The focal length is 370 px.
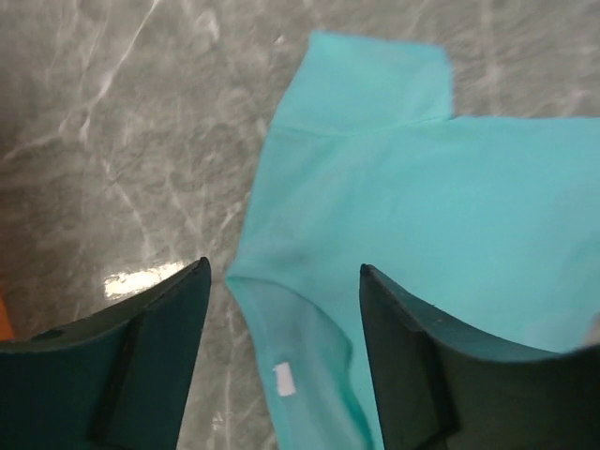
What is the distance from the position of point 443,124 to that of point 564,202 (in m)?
0.168

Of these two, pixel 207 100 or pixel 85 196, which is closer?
pixel 85 196

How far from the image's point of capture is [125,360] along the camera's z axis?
3.14 inches

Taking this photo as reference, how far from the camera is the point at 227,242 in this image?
302mm

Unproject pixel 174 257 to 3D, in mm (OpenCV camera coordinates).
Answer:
(-98, 24, 289)

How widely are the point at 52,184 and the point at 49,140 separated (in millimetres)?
35

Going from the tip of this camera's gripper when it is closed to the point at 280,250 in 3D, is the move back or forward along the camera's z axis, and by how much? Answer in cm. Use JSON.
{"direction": "forward", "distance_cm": 16.3}

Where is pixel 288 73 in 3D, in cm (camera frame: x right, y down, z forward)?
(-1.0, -14.2, 33.8)

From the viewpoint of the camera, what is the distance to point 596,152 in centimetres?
42.8

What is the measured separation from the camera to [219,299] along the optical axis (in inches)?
11.57

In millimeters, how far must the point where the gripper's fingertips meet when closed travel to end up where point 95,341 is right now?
86

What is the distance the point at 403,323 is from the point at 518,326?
34.3cm

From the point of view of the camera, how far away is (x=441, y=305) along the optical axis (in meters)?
0.345

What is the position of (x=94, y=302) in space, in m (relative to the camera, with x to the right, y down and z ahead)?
(-0.152, 0.056, 0.270)

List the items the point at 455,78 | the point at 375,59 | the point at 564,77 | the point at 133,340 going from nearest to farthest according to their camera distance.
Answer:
the point at 133,340 < the point at 375,59 < the point at 455,78 < the point at 564,77

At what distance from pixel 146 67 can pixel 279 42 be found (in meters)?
0.121

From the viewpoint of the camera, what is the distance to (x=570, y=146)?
41.8 cm

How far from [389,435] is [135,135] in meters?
0.282

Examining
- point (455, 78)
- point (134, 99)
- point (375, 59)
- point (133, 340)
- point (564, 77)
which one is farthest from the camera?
point (564, 77)

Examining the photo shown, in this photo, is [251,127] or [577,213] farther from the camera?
[577,213]

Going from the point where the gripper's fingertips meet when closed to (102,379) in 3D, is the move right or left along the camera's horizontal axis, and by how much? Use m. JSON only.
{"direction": "left", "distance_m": 0.032}

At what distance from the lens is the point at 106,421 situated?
0.240ft

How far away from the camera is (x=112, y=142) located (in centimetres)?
29.0

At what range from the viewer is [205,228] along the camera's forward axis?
299 millimetres

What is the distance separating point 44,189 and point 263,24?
9.24 inches

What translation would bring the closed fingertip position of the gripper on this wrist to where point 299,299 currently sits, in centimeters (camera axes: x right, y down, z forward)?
(0.7, 4.3, 16.1)

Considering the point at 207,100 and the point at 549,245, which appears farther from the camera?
the point at 549,245
